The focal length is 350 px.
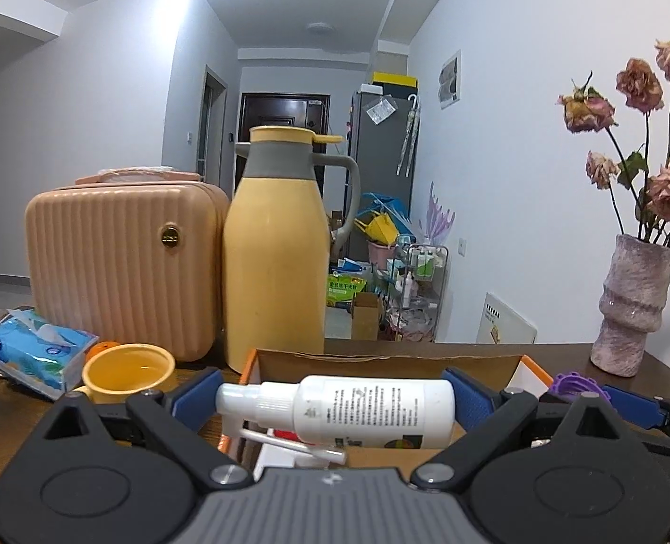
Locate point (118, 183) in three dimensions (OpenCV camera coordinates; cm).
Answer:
(-28.8, -12.0, 39.9)

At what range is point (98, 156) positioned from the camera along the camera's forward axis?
7.409 feet

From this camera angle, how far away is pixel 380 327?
2.349 metres

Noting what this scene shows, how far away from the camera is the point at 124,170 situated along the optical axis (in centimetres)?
43.8

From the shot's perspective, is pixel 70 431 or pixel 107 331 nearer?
pixel 70 431

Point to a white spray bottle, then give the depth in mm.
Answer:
(364, 409), 122 mm

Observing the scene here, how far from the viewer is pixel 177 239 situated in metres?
0.384

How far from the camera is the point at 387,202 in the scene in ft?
8.601

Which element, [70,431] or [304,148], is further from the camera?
[304,148]

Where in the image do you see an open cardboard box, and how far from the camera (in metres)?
[382, 362], 0.380 metres

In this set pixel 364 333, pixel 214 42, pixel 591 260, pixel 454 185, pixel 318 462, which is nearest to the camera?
pixel 318 462

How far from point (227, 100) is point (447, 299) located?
347.0 centimetres

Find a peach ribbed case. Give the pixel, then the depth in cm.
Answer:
[123,263], 38.4 cm

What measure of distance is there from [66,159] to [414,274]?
9.513ft

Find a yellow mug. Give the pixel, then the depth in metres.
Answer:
(127, 371), 0.321 metres

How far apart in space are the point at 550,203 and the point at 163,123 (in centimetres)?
251.5

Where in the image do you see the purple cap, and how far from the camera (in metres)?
(576,386), 0.180 metres

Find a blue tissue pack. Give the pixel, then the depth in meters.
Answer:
[38,352], 0.291 meters

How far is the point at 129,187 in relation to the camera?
1.220ft

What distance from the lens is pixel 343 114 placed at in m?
4.371

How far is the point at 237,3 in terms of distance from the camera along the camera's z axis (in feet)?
8.481

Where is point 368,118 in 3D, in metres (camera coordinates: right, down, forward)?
(0.281, -1.300, 2.782)

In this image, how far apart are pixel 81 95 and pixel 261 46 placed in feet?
8.095
